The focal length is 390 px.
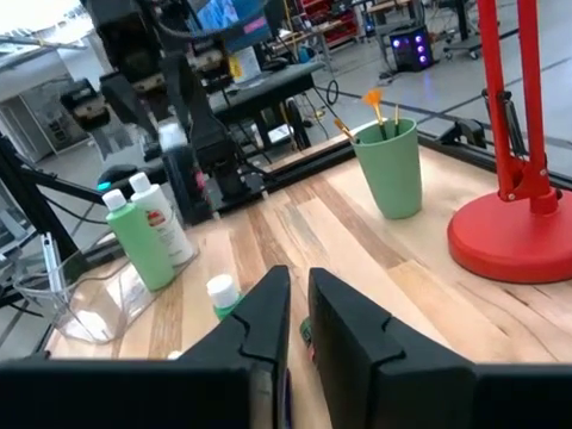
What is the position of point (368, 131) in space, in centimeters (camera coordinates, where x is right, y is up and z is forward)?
(11.6, 11.7, 55.4)

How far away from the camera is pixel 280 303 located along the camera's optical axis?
0.264 feet

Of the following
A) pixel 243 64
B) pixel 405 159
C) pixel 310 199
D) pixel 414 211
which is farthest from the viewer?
pixel 243 64

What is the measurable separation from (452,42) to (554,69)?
1.83m

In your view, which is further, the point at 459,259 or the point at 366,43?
the point at 366,43

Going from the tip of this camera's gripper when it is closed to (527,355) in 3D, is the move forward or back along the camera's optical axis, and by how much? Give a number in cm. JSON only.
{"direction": "forward", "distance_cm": 21.0}

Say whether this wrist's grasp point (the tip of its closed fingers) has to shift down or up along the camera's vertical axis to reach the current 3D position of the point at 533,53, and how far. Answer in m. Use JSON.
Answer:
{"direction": "up", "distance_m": 0.159}

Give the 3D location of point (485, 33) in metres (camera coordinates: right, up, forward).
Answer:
(0.172, 0.156, 0.342)

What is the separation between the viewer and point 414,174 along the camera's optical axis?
525 mm

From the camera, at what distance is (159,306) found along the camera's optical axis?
56.7 cm

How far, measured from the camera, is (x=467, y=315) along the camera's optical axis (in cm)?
37.4

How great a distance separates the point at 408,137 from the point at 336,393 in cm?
45.4

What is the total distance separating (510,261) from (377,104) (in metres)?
0.28

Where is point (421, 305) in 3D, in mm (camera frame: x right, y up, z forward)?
(138, -94, 402)

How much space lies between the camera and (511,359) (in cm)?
32.1

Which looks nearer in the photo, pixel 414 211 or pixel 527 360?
pixel 527 360

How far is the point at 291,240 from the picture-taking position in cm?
60.8

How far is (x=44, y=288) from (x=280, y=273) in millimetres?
783

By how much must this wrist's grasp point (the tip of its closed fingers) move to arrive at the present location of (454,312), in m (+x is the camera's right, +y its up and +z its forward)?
(0.158, -0.076, 0.272)

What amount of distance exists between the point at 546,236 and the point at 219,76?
1.257 ft

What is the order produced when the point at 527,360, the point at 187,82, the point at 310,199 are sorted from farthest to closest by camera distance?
the point at 310,199 → the point at 187,82 → the point at 527,360

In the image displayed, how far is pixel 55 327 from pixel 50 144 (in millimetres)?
4895

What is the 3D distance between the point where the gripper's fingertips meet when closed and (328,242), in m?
0.46

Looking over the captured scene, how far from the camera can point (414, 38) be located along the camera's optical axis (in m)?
4.50

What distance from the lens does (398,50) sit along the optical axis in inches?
184.62

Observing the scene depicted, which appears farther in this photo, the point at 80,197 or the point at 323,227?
the point at 80,197

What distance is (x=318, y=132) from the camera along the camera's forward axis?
3531 mm
